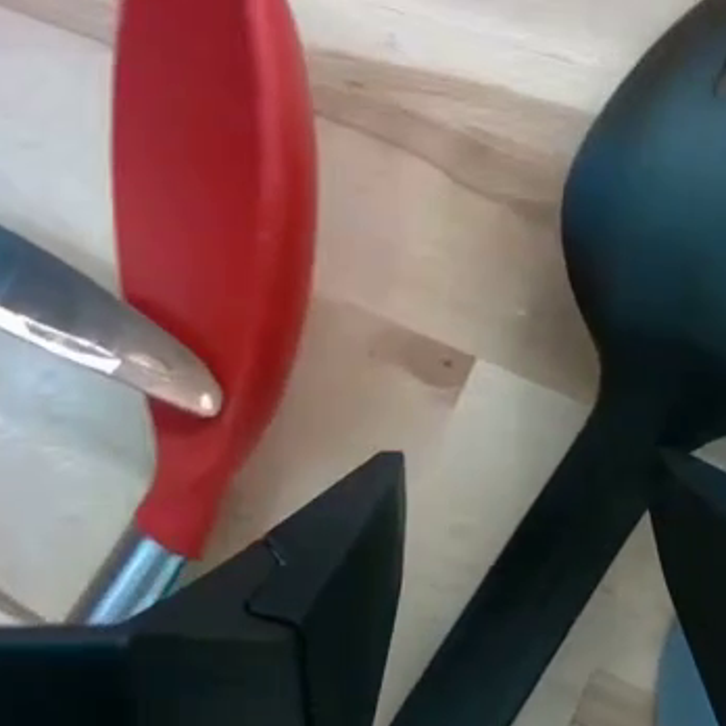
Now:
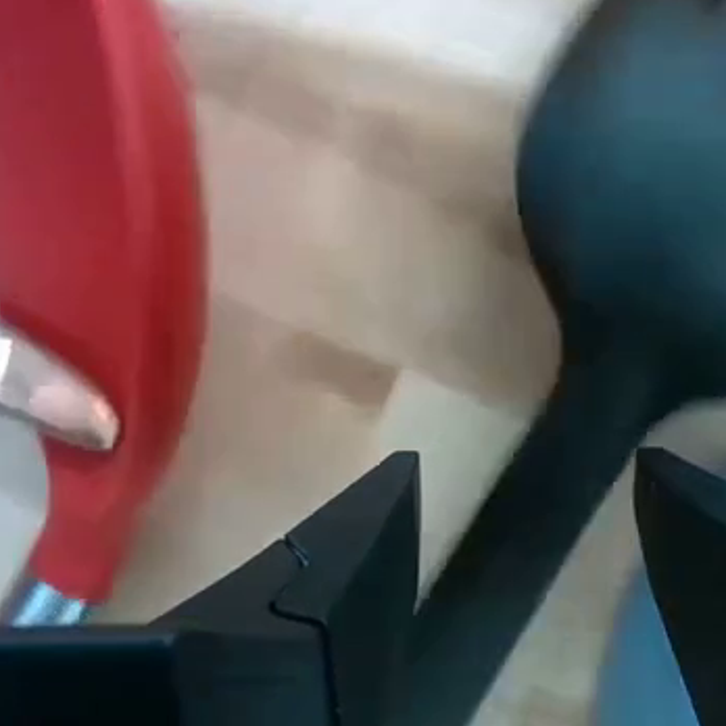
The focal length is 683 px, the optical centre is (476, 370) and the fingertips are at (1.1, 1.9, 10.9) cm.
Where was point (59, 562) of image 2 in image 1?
[161, 520]
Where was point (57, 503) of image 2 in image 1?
[161, 466]
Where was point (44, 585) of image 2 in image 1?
[148, 541]
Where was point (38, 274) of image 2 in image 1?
[165, 265]
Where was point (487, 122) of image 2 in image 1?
[562, 146]
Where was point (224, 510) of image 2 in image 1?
[310, 479]
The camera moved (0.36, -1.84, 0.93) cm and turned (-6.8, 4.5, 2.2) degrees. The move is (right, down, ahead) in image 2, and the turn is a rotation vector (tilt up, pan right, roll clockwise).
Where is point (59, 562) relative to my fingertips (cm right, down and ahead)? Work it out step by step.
Same point in image 1: (161, 520)
Lens distortion: small
With the camera's turn undone = (161, 520) rotated by (6.8, -4.5, -2.2) degrees = (105, 454)
Shift in y = 454 - 562 = -108 px
Pixels from centre = 454 - 370 = 84 px
Depth = (focal length * move down - pixels from centre * move ahead) / shift = (683 * (-1.84) - 84 * 0.93) / (-108) = (-1256.72 - 78.12) / (-108) = -1334.84 / (-108) = 12.4 cm
Right of the camera = (x - centre x) * depth / focal length = (59 - 476) * 12.4 / 683 = -7.6 cm
Down from the camera = (y - centre y) * depth / focal length = (562 - 370) * 12.4 / 683 = 3.5 cm
Offset = (right, down, depth) - fingertips = (-7.6, 3.5, 12.4) - (1.1, 1.9, 10.9) = (-8.7, 1.6, 1.5) cm
Between the fingers? no
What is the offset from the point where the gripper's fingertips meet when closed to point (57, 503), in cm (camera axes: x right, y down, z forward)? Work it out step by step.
Same point in image 1: (161, 466)
Lens distortion: small
With the camera's turn undone = (161, 466) rotated by (6.8, -4.5, -2.2) degrees = (100, 400)
Shift in y = 400 - 503 = -103 px
Pixels from centre = 400 - 370 = 30 px
Depth = (focal length * move down - pixels from centre * move ahead) / shift = (683 * (-1.84) - 30 * 0.93) / (-103) = (-1256.72 - 27.9) / (-103) = -1284.62 / (-103) = 12.5 cm
Right of the camera = (x - centre x) * depth / focal length = (57 - 476) * 12.5 / 683 = -7.7 cm
Down from the camera = (y - centre y) * depth / focal length = (503 - 370) * 12.5 / 683 = 2.4 cm
Offset = (right, down, depth) - fingertips = (-7.7, 2.4, 12.5) - (1.1, 1.9, 10.9) = (-8.8, 0.5, 1.6) cm
Between the fingers? no
